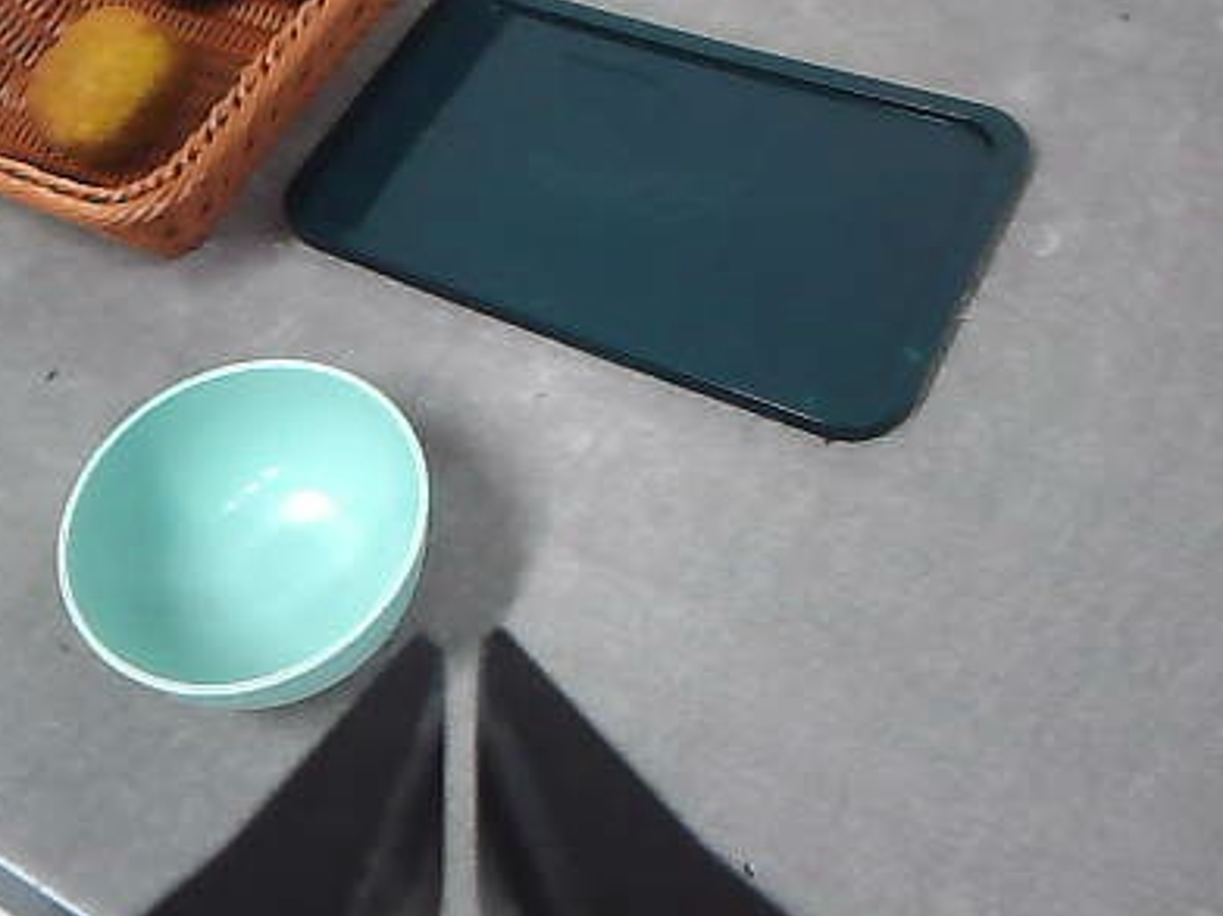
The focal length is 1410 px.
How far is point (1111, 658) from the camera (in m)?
0.43
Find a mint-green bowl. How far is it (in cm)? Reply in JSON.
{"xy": [245, 526], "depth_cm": 49.7}
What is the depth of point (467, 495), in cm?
49.9
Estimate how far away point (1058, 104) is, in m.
0.56
